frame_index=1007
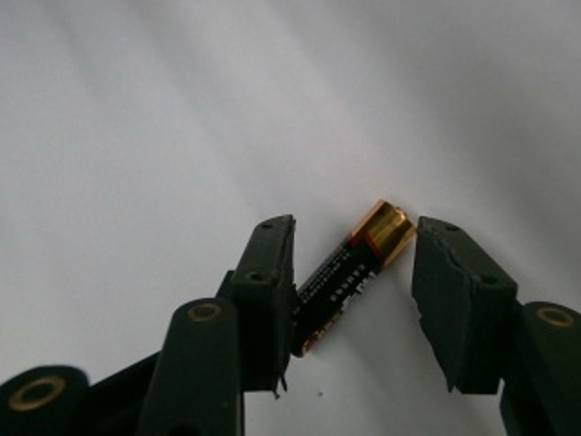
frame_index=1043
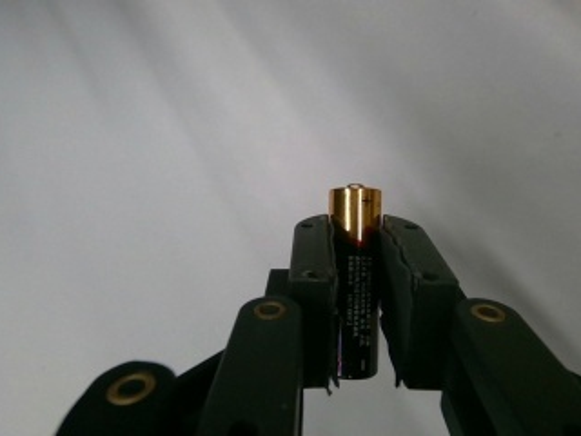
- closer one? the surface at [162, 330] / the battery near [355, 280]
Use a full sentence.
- Between the surface at [162, 330] and the battery near [355, 280], the one closer to the camera is the battery near [355, 280].
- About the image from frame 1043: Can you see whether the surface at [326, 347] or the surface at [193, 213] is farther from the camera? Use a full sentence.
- Of the surface at [326, 347] and the surface at [193, 213], the one farther from the camera is the surface at [193, 213].
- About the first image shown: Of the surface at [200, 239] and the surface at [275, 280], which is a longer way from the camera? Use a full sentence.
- Between the surface at [200, 239] and the surface at [275, 280], the greater distance from the camera belongs to the surface at [200, 239].
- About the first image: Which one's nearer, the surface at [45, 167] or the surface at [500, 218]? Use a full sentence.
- Of the surface at [45, 167] and the surface at [500, 218], the shallower in depth is the surface at [500, 218].
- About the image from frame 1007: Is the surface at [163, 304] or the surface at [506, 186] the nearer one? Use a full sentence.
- Of the surface at [163, 304] and the surface at [506, 186], the lower depth value goes to the surface at [506, 186].
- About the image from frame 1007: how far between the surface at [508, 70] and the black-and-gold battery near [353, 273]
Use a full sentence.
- Between the surface at [508, 70] and the black-and-gold battery near [353, 273], the distance is 8.1 cm.
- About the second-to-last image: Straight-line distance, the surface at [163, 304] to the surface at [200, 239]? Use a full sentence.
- Measured point to point, the surface at [163, 304] and the surface at [200, 239] are 2.5 cm apart.
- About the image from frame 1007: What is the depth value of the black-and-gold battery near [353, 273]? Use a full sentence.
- Seen from the camera, the black-and-gold battery near [353, 273] lies at a depth of 10.6 cm.
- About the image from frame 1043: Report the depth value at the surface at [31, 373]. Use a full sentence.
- The surface at [31, 373] sits 17.1 cm from the camera.
